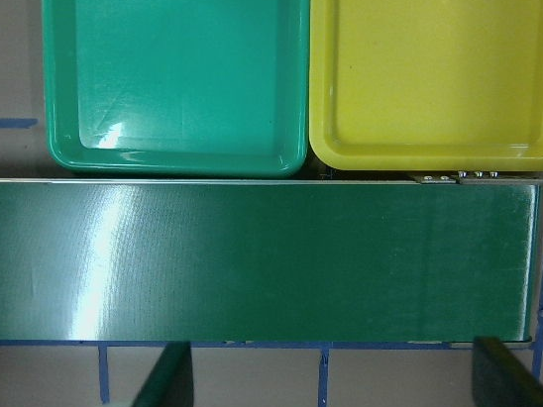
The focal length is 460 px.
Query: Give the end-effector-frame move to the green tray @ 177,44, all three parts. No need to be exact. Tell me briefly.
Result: 13 cm left, 16 cm up and 31 cm forward in the gripper frame.
